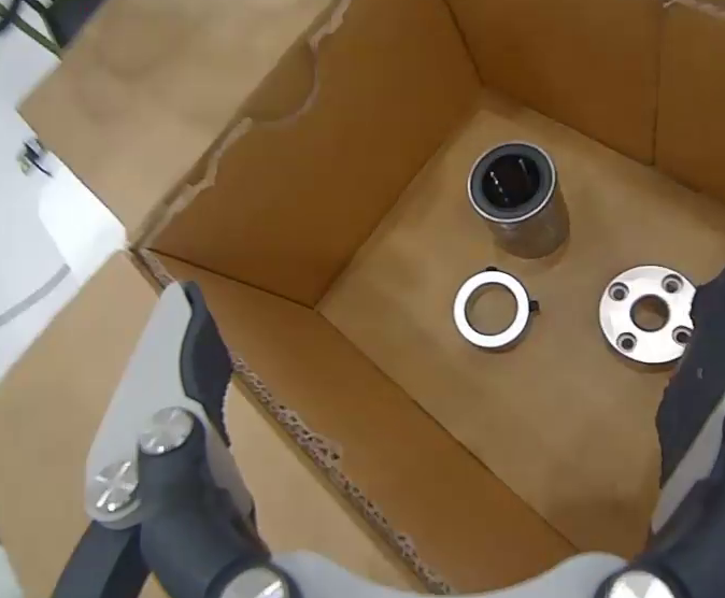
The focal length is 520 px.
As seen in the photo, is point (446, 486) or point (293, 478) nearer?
point (293, 478)

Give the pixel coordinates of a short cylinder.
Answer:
(515,199)

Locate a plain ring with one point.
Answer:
(493,309)

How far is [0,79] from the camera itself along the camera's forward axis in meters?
1.961

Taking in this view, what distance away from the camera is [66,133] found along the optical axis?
0.995ft

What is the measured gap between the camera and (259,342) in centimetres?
26.7

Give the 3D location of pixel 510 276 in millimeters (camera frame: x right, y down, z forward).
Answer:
(91, -13, 319)

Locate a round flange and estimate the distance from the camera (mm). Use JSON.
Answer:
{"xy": [649, 318], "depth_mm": 273}

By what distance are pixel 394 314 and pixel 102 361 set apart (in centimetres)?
17.7

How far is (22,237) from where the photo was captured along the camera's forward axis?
163.6 cm

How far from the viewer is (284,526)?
0.194m

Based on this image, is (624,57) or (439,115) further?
(439,115)

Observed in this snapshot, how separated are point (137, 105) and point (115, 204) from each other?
5.4cm

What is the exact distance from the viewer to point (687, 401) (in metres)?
0.081

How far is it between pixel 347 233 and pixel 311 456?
203mm

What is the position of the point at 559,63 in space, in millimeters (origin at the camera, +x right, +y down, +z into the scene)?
(111, -138, 274)

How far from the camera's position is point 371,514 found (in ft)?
0.604

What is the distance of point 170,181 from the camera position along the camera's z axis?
0.905 ft

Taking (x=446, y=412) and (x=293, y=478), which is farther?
(x=446, y=412)

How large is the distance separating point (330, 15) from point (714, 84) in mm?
194
